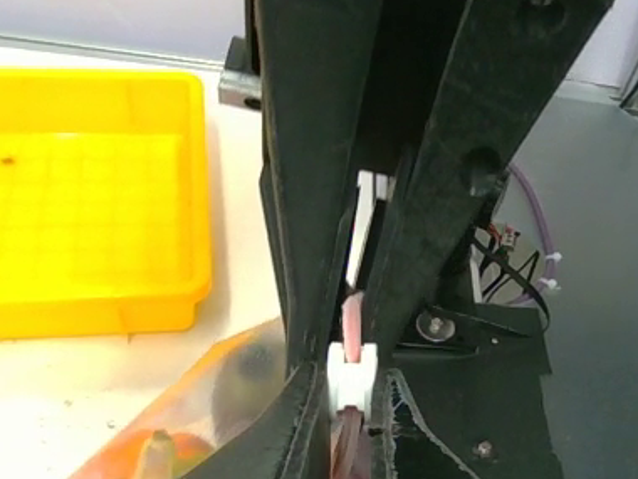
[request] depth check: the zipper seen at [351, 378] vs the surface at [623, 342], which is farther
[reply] surface at [623, 342]
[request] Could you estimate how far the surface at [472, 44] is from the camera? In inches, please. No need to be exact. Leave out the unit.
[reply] 5
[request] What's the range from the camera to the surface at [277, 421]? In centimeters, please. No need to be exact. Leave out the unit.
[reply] 11
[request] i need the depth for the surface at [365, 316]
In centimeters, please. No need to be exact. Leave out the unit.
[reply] 16
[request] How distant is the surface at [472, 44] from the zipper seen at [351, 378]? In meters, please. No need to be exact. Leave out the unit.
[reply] 0.06
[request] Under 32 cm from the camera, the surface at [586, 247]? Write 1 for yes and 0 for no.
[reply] 0
